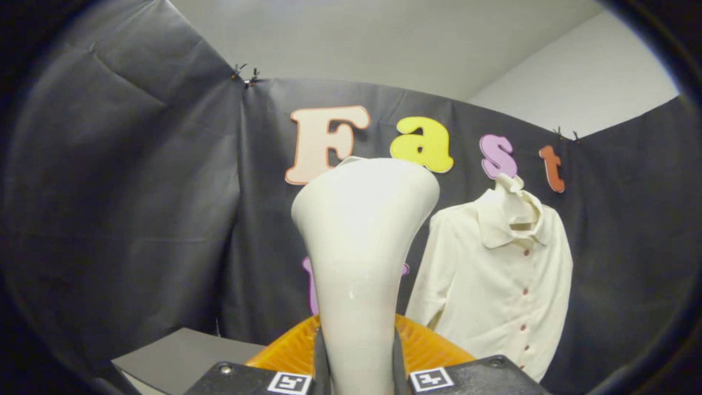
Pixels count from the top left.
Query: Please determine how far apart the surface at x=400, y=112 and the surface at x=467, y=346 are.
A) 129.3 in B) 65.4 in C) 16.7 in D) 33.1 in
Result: D) 33.1 in
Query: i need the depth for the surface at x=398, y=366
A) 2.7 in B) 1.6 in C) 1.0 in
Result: A) 2.7 in
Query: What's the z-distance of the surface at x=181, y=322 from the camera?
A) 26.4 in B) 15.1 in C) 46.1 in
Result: B) 15.1 in
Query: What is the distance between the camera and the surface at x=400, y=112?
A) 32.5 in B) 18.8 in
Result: A) 32.5 in
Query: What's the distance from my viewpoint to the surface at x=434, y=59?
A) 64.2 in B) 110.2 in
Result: A) 64.2 in
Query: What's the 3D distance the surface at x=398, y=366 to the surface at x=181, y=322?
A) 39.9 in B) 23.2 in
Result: B) 23.2 in
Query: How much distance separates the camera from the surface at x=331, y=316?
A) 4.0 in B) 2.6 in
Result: A) 4.0 in
